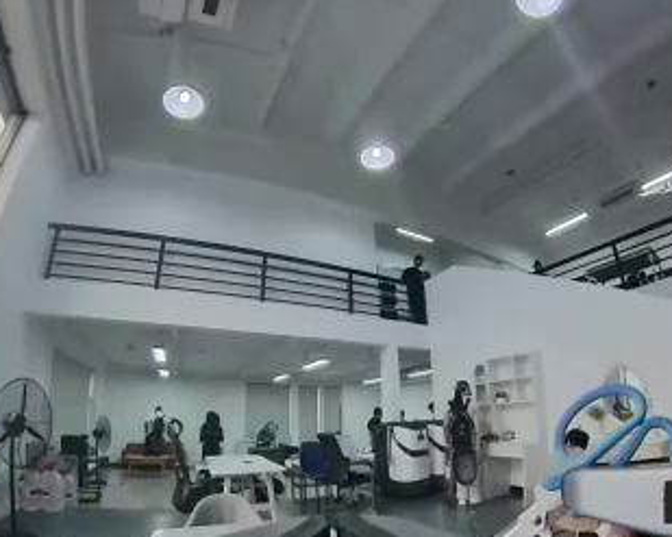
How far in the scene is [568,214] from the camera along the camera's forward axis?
690.5 centimetres

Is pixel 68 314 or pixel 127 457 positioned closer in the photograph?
pixel 68 314

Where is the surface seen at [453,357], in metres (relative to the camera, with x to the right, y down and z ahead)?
(1.746, 1.262, 4.564)

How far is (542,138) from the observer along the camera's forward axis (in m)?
5.363

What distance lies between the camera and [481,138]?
5.536m

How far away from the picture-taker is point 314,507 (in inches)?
124.73

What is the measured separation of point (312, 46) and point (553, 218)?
6245mm

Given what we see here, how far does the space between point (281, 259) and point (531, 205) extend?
5.614m

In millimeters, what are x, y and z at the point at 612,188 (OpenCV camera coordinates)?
(5828, -2007, 6021)

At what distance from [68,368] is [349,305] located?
5.125m

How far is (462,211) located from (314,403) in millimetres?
5454

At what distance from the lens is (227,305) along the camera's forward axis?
4040 mm

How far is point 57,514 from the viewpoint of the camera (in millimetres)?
2121

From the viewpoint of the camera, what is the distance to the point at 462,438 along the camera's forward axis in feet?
10.087

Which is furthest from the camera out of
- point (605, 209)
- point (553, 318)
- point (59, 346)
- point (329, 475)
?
point (605, 209)

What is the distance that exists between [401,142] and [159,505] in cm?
667.0

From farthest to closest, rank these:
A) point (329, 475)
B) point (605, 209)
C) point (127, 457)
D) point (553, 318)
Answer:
point (605, 209), point (127, 457), point (553, 318), point (329, 475)

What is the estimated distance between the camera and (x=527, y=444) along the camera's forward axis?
3043 millimetres

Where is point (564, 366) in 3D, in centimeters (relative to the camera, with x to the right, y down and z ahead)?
(268.4, 101.7, 328.6)

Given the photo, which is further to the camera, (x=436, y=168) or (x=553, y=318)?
(x=436, y=168)

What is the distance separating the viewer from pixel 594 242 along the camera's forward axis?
673.0 centimetres

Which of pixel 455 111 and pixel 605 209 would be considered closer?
pixel 455 111

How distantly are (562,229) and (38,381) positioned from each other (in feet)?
34.388
